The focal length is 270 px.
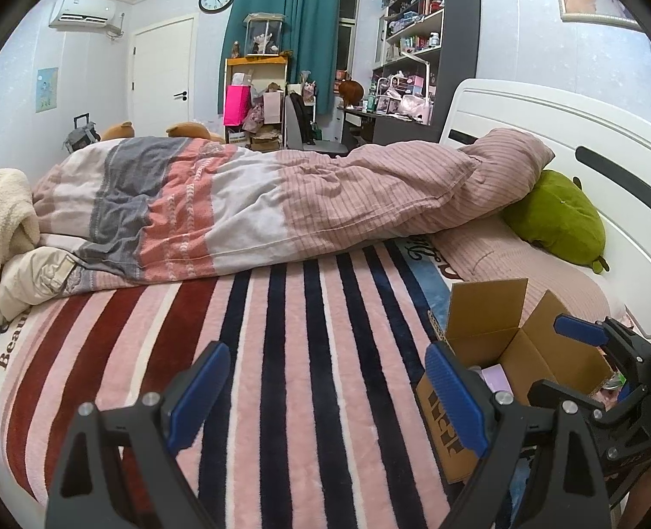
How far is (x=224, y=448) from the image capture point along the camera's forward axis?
0.753 feet

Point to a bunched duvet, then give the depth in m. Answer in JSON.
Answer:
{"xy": [285, 198], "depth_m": 0.506}

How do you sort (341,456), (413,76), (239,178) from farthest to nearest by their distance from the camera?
(413,76) → (239,178) → (341,456)

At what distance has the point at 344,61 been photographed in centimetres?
218.4

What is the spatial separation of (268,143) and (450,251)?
2.303m

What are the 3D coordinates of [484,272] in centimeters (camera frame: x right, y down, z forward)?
(33.4, 1.4, 48.6)

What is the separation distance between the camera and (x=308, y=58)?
204.1 cm

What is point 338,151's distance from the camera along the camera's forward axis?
1834 millimetres

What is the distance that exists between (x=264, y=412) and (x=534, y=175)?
0.764 meters

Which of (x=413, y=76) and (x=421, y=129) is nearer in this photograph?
(x=421, y=129)

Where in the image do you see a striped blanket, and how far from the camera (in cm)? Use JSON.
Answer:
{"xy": [285, 366], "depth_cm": 34.0}

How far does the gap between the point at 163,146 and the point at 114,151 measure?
13.7 cm

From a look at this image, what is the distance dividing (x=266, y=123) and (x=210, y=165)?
2052 mm

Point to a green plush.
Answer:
[557, 220]

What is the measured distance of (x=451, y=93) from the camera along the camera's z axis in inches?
44.31

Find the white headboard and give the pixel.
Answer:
[544, 124]

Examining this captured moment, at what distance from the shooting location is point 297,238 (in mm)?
496

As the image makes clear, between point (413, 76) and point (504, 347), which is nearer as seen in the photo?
point (504, 347)

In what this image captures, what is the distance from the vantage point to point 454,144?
3.755 ft

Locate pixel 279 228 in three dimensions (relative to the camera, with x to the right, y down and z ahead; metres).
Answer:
(-0.086, -0.068, 0.492)

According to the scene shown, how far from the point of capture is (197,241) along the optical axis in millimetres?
451
